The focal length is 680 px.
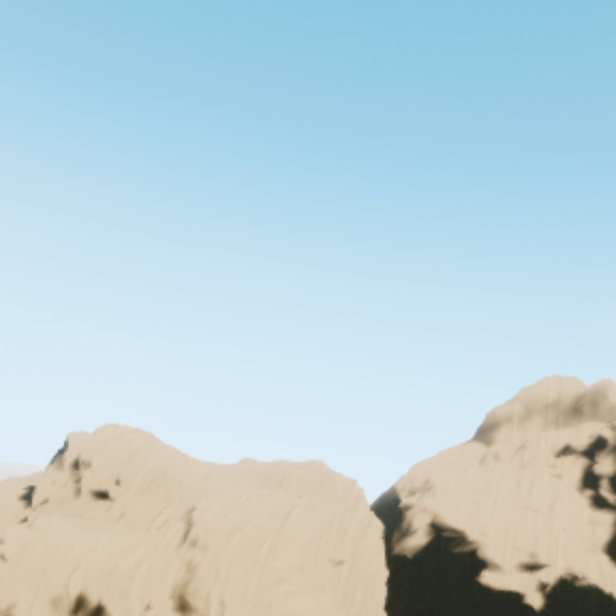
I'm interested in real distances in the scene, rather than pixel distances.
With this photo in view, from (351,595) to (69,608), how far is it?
22156mm

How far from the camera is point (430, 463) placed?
69.7 m

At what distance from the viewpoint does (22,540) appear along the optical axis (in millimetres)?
47737

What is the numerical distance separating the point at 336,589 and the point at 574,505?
2177 cm

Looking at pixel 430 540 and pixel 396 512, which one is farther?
pixel 396 512

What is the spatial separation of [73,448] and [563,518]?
1685 inches

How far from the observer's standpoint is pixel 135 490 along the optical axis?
57689 mm

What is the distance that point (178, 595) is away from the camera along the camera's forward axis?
4760 centimetres

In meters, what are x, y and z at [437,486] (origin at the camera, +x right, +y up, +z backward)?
(12.10, -16.54, -62.98)

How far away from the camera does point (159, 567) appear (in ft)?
159

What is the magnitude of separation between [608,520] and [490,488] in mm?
10064

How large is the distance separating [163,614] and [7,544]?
37.4ft

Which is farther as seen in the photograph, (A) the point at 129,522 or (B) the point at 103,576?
(A) the point at 129,522

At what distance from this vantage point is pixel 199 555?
48764mm

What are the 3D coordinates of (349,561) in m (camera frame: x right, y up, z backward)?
(3.77, -21.34, -58.46)

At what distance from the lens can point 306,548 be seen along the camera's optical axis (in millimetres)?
55568

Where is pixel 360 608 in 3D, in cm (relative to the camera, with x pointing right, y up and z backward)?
(450, -2438, -5659)

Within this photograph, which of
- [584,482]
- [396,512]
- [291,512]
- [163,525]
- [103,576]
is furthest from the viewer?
[396,512]

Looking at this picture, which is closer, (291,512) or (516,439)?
(291,512)

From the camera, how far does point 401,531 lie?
203ft

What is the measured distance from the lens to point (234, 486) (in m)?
61.3

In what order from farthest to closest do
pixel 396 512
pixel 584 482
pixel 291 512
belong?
pixel 396 512 → pixel 584 482 → pixel 291 512

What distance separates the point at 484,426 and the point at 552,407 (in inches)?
285
